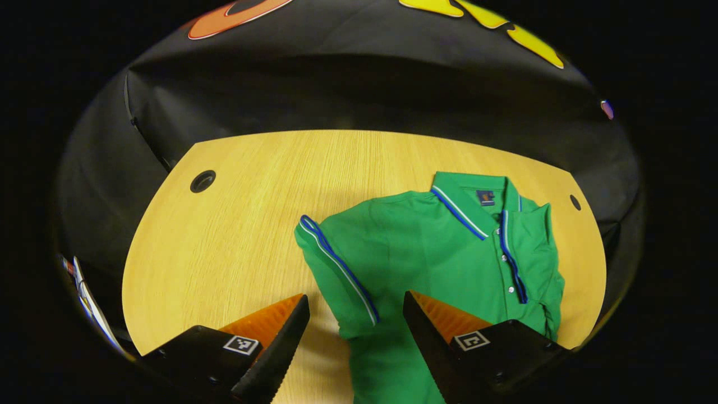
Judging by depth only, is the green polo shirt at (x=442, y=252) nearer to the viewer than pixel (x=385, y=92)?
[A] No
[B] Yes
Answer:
[B] Yes
